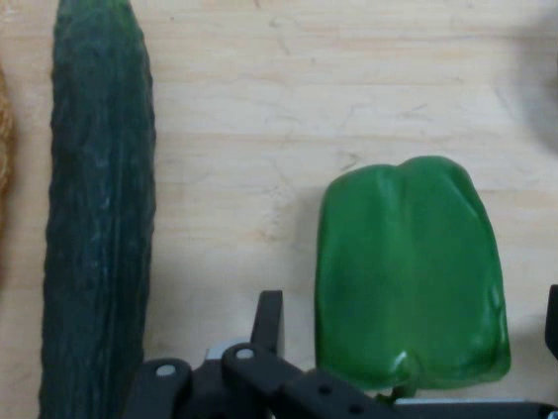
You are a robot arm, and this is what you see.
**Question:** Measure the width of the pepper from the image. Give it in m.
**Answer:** ~0.058 meters

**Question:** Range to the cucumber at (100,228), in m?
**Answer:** ~0.219 meters

